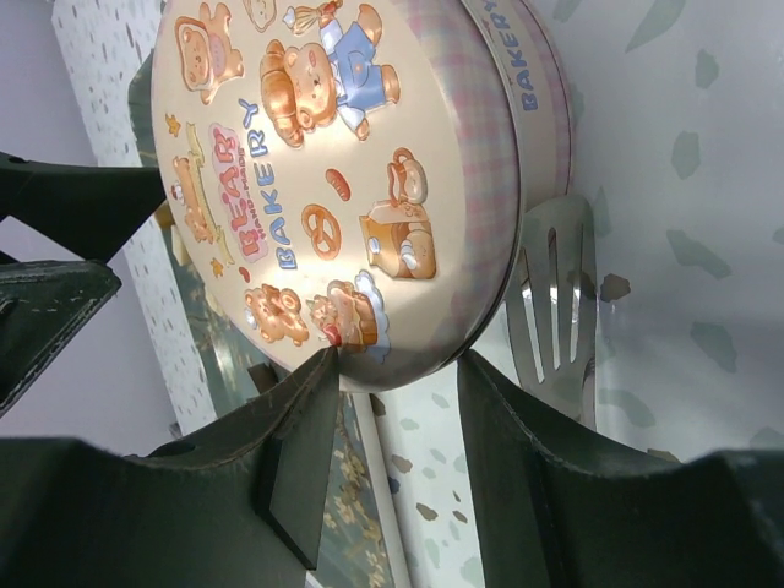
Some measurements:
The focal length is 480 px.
From the end effector fingertips to the bear-printed lid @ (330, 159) it is 6.3 cm.
